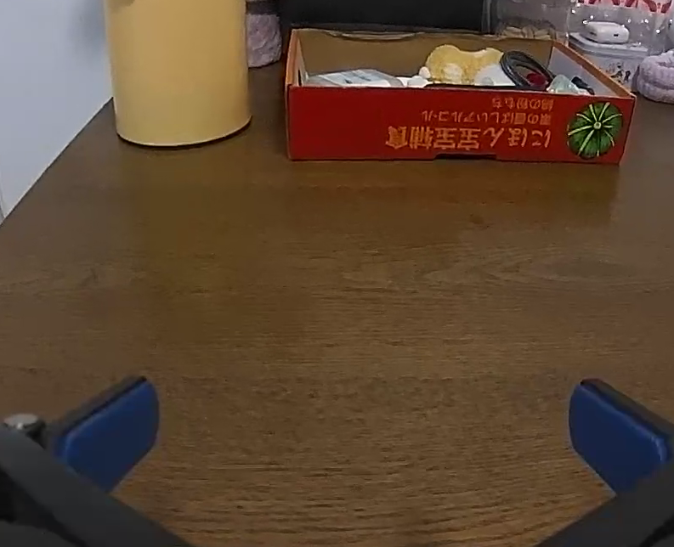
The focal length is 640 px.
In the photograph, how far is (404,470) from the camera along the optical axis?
0.925ft

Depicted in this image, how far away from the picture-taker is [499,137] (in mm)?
542

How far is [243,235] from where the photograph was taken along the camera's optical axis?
448 millimetres

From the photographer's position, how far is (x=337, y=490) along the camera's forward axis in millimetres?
273

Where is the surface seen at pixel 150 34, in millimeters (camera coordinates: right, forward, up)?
(-167, 515, 210)

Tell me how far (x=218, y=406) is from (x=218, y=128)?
1.130 ft

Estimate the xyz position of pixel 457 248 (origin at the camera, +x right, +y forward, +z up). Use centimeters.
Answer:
(8.5, 43.8, 1.7)

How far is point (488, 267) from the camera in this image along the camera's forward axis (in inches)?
16.40

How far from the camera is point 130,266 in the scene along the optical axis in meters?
0.414

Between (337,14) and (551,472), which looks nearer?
(551,472)

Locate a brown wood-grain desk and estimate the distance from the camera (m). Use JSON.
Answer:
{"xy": [365, 301], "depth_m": 0.387}

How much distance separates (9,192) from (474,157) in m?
0.860

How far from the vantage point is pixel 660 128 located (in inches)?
25.80

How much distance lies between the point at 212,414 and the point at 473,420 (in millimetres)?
131

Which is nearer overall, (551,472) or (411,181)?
(551,472)

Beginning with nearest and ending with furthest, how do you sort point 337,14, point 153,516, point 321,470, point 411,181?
point 153,516 < point 321,470 < point 411,181 < point 337,14

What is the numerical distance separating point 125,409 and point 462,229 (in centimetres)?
36.6

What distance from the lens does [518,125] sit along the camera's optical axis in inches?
21.05
